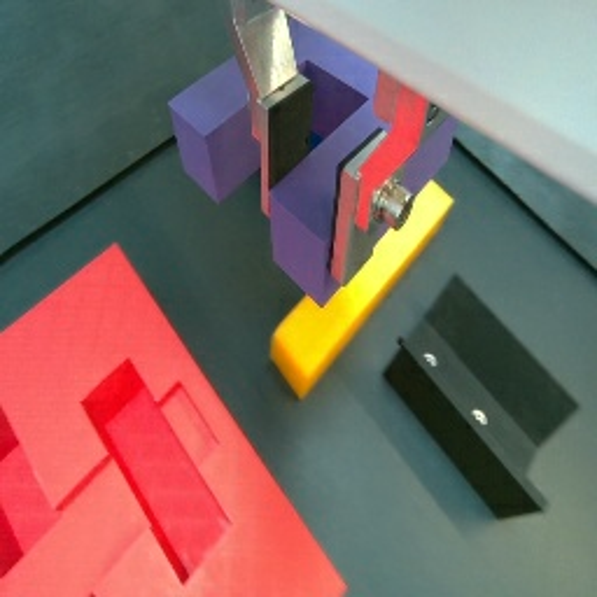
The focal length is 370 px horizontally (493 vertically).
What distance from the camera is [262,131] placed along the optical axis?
14.2 cm

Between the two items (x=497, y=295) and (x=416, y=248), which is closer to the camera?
(x=416, y=248)

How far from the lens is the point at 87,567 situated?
20.0 cm

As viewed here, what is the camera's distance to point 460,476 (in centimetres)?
28.5

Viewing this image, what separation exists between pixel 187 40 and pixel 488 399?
14.96 inches

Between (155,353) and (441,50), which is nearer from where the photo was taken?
(441,50)

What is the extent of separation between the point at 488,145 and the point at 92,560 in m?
0.46

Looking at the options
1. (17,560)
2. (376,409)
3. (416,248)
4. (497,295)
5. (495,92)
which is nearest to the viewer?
(495,92)

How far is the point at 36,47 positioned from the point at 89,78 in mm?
40

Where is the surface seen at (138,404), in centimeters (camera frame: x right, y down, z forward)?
(-11.4, 5.8, 27.2)

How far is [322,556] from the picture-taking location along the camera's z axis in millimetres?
207

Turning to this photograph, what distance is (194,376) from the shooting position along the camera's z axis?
0.24 meters

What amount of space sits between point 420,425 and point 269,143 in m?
0.23

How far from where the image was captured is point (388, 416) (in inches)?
11.72

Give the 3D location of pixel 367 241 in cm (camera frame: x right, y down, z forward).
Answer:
(3.0, -1.7, 14.3)

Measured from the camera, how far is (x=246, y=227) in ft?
1.15

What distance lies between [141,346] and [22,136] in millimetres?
187

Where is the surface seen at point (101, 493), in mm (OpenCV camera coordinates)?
(-113, 86, 215)

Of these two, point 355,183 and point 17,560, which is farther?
point 17,560

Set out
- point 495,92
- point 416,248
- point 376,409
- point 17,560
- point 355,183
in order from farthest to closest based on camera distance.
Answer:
point 416,248 > point 376,409 > point 17,560 > point 355,183 > point 495,92

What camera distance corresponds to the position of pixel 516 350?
0.963 feet

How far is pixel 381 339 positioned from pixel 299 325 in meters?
0.09

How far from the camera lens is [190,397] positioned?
235 millimetres
